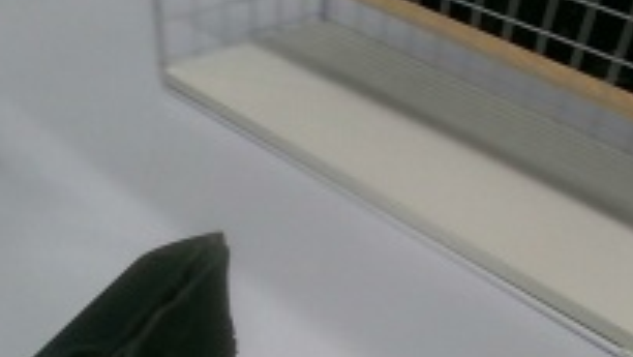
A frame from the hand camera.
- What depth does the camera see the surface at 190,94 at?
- Depth: 17.6 in.
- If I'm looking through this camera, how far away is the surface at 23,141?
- Estimated at 15.8 in.
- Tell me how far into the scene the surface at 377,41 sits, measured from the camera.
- The depth is 20.8 in.
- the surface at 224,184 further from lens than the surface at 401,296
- Yes
